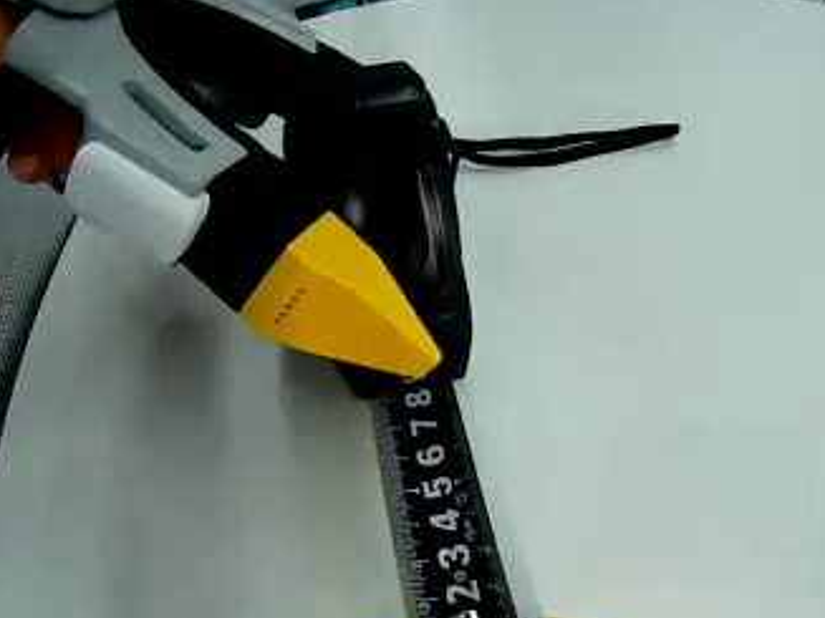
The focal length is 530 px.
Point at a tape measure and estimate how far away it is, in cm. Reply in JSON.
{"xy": [452, 568], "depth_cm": 12.0}
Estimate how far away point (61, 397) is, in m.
0.17
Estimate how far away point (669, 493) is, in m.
0.14
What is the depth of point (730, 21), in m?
0.41
